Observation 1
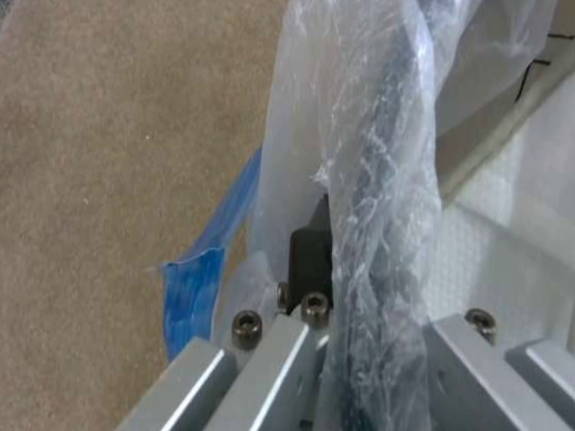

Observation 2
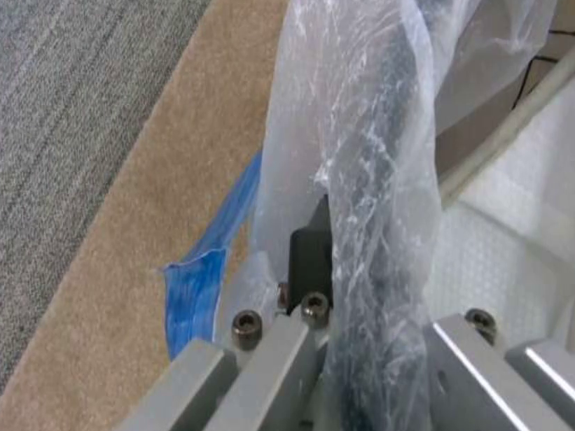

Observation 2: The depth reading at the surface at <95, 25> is 48.3 cm.
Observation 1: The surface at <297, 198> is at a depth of 15.1 cm.
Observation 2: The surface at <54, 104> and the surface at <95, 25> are 9.8 cm apart.
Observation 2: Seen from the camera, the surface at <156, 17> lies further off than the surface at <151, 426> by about 41.2 cm.
